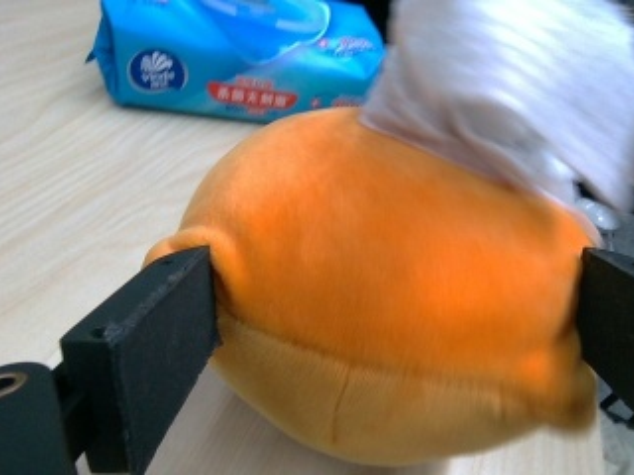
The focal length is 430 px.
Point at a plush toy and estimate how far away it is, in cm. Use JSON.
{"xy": [397, 256], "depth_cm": 8.3}
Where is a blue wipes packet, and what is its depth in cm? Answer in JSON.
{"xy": [248, 60], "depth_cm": 28.5}
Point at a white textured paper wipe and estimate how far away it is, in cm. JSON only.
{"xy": [520, 88], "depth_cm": 8.7}
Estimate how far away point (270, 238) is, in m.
0.09
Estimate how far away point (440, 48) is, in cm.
9.1
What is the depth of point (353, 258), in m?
0.09
